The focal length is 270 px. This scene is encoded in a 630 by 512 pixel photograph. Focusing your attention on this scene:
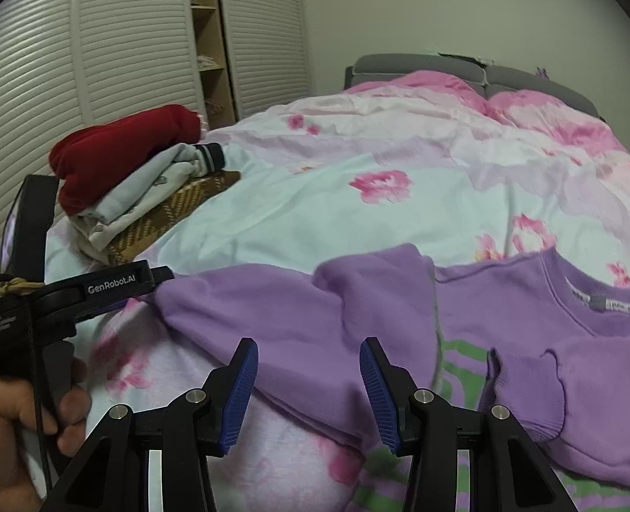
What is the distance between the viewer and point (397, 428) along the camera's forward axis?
65 mm

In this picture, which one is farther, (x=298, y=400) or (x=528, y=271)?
(x=528, y=271)

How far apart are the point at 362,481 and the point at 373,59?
2068 millimetres

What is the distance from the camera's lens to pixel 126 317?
0.184 meters

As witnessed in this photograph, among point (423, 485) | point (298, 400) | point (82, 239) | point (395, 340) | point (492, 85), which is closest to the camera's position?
point (423, 485)

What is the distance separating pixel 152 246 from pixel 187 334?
0.193 m

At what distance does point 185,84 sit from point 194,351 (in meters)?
1.436

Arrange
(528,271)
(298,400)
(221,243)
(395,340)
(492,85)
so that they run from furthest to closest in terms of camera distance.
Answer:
1. (492,85)
2. (221,243)
3. (528,271)
4. (395,340)
5. (298,400)

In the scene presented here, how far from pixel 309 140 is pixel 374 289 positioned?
42.1cm

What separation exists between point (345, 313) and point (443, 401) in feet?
0.378

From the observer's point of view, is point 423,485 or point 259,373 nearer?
point 423,485

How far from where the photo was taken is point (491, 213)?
0.257 meters

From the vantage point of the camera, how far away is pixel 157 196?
30.6cm

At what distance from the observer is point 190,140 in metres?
0.339

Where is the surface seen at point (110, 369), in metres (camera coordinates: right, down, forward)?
(-0.144, 0.078, 0.139)

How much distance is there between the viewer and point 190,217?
345 mm

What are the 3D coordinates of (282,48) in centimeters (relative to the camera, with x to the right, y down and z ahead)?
(-23.0, -154.6, 157.5)

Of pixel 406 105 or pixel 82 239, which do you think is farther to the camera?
pixel 406 105

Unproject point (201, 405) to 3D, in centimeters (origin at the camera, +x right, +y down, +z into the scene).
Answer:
(-3.4, 4.5, 6.8)

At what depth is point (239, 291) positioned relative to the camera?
0.673ft

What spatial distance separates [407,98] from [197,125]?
0.501m

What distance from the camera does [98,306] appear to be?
0.113m

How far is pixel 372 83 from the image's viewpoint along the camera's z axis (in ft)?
3.610
